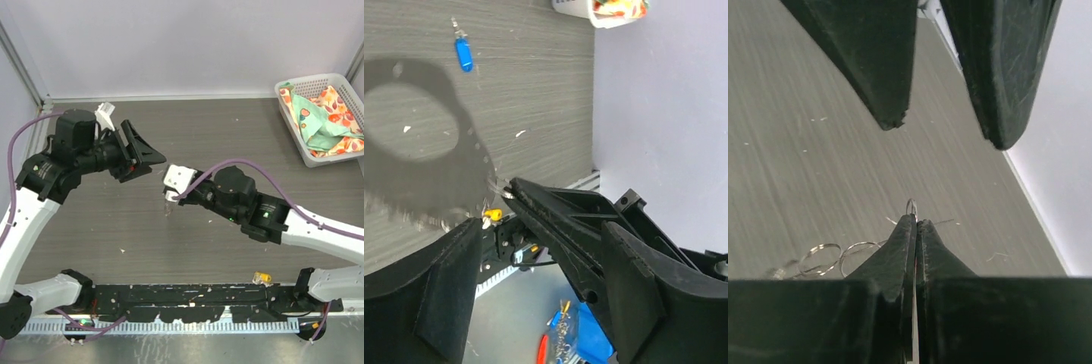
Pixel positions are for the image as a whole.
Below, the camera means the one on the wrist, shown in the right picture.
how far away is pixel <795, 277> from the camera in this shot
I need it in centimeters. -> 38.7cm
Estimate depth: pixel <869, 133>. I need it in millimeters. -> 534mm
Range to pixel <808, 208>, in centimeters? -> 43.0cm
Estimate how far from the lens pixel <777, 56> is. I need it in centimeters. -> 50.7cm
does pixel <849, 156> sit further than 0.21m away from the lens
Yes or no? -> Yes
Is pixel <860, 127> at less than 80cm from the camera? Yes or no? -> Yes
